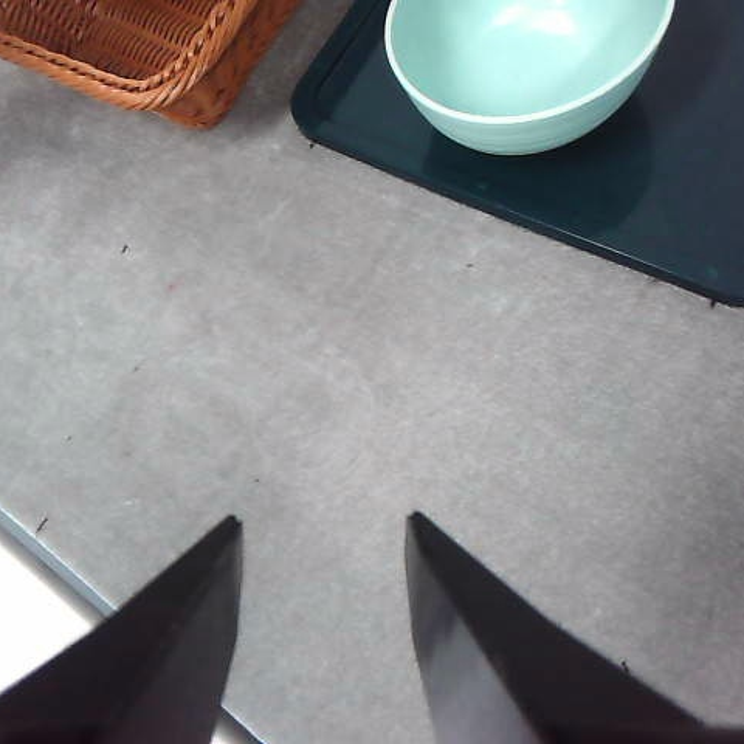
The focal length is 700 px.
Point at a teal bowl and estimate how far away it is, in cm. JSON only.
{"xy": [510, 76], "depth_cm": 35.6}
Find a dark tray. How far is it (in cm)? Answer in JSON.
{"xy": [685, 189], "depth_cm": 31.1}
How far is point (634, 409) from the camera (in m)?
0.288
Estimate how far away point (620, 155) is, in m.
0.327
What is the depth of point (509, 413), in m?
0.304
